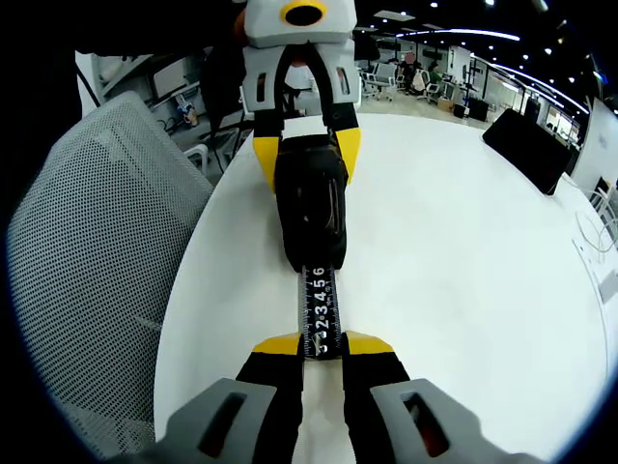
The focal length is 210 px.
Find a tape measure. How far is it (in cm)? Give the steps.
Position in the image: (319, 299)
Opposite edges: (301, 313), (338, 312)
Size in pixels = sqrt((338 - 301)^2 + (313 - 312)^2) = 37 px
Real size: about 2.4 cm
Distance = focal length * real size / size in pixels = 210 * 2.4 / 37 = 13.6 cm
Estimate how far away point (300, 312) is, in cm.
13.8
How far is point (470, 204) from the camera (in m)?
0.198
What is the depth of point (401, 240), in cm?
17.3
